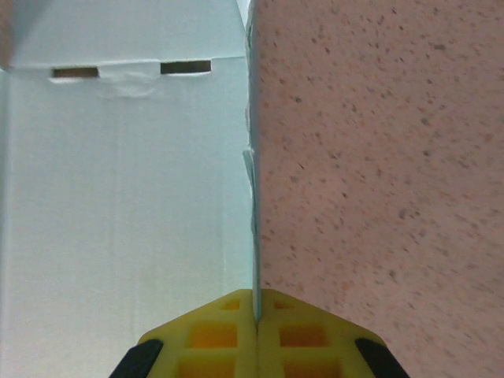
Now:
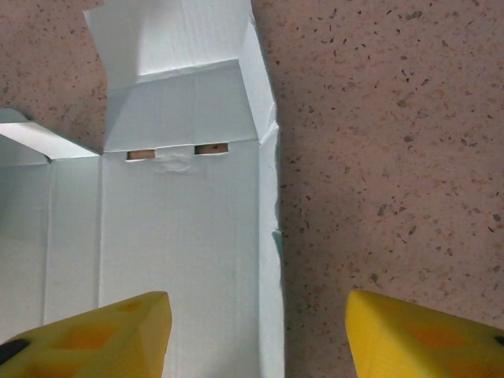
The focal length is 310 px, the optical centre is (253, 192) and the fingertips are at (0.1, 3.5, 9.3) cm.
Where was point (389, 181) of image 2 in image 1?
[410, 188]
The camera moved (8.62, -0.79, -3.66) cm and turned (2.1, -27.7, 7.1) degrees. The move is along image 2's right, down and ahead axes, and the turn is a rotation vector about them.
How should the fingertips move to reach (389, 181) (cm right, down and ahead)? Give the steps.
Match in image 1: (410, 188)
Lens distortion: small
Corrected for the turn = (410, 188) rotated by (-2.1, 27.7, -7.1) degrees = (685, 158)
Shift in x = 685 - 389 = 296 px
Pixels from centre = 685 - 253 = 432 px
Depth = (focal length * move right - pixels from centre * move ahead) / shift = (310 * 8.62 - 432 * (-3.66)) / 296 = (2672.2 - (-1581.12)) / 296 = 4253.32 / 296 = 14.4 cm
Right of the camera = (x - centre x) * depth / focal length = (389 - 253) * 14.4 / 310 = 6.3 cm
Down from the camera = (y - centre y) * depth / focal length = (181 - 192) * 14.4 / 310 = -0.5 cm
From the fingertips = (right, down, depth) - fingertips = (6.3, -0.5, 14.4) - (0.1, 3.5, 9.3) = (6.2, -4.0, 5.1) cm
Between the fingers? no
